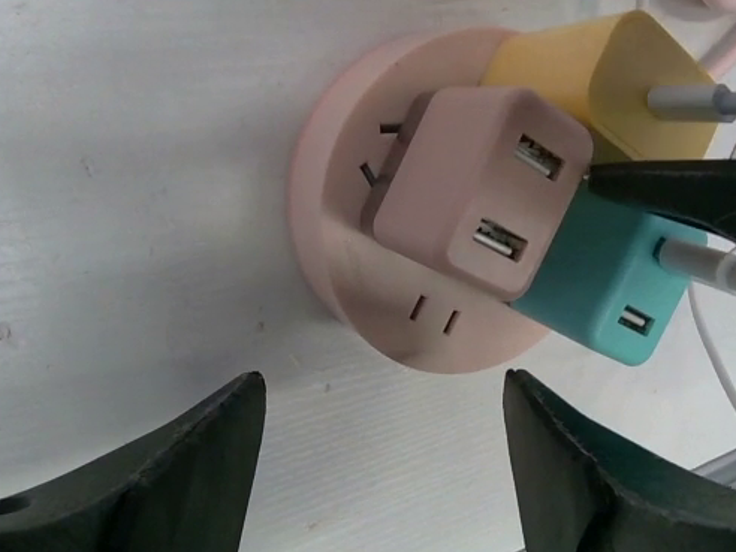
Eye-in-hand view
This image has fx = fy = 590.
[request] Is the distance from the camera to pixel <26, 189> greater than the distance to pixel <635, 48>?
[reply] Yes.
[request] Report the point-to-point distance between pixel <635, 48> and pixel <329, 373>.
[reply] 12.9 cm.
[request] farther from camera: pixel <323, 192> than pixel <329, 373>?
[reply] No.
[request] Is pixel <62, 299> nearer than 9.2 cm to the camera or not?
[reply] No.
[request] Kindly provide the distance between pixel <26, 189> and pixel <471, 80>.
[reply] 11.3 cm.
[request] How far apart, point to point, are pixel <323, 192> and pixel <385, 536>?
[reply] 14.3 cm.
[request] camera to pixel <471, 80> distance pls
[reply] 14.8 cm.
